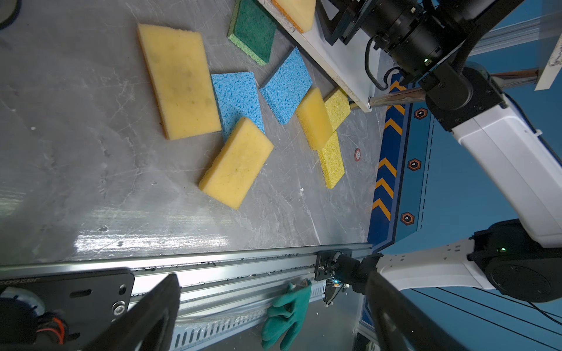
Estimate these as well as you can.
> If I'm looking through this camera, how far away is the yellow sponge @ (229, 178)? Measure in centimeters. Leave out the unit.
28.1
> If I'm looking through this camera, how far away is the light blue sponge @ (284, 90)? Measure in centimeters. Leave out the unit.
36.3
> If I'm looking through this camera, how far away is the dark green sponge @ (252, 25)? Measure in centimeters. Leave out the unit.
29.9
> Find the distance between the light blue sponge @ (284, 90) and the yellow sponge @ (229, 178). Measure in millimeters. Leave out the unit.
189
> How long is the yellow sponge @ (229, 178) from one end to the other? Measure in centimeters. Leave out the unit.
11.4
